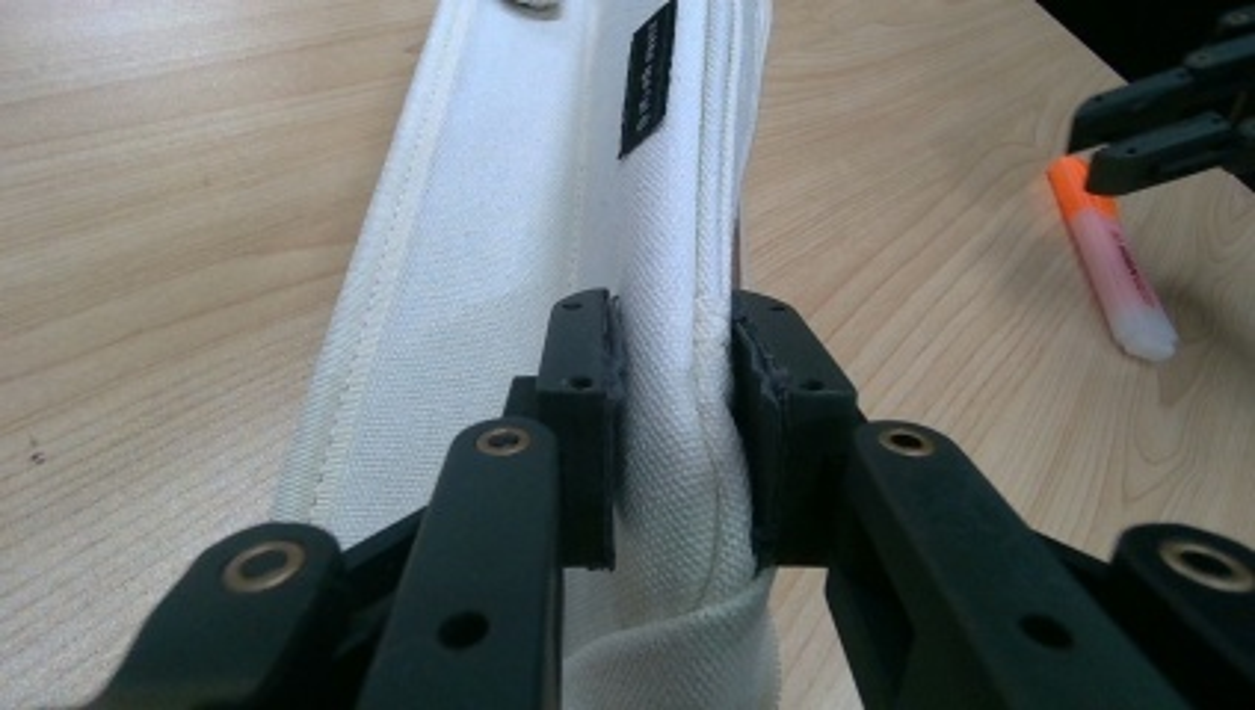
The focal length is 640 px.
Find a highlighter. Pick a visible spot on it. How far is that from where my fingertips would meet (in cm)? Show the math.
Where the fingertips would meet: pixel (685, 366), depth ≈ 11.2 cm
Highlighter: pixel (1138, 323), depth ≈ 28.5 cm
Ahead = object depth - fingertip depth = 28.5 - 11.2 = 17.3 cm
Right of the fingertips ≈ 21.9 cm
Down from the fingertips ≈ -1.6 cm
Straight-line distance = √(ahead² + right² + down²) = √(17.3² + 21.9² + (-1.6)²) = 28.0 cm
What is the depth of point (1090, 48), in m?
0.486
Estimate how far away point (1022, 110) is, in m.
0.376
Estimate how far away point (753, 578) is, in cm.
8.9
